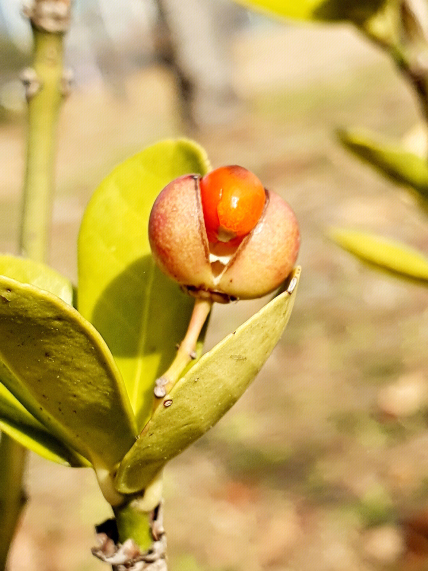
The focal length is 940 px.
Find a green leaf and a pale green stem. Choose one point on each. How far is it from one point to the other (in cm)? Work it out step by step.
Green leaf: at (132, 269), depth ≈ 6.9 cm
Pale green stem: at (42, 145), depth ≈ 7.3 cm
Gap across the image ≈ 1.2 cm
Depth gap = 7.3 - 6.9 = 0.4 cm
Straight-line distance = √(gap across the image² + depth gap²) = √(1.2² + 0.4²) = 1.3 cm
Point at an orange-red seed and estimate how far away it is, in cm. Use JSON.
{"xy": [231, 201], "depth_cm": 5.9}
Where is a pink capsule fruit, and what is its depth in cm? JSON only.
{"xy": [224, 235], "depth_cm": 6.0}
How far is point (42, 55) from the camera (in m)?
0.071
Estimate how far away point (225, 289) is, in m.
0.060
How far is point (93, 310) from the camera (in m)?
0.067
